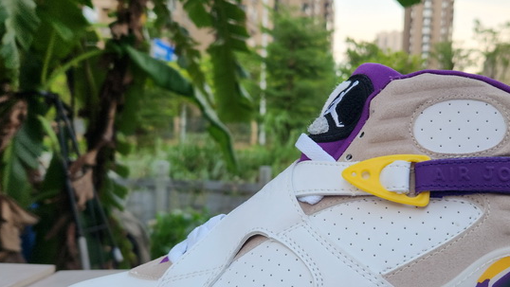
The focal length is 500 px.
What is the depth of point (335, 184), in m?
0.237
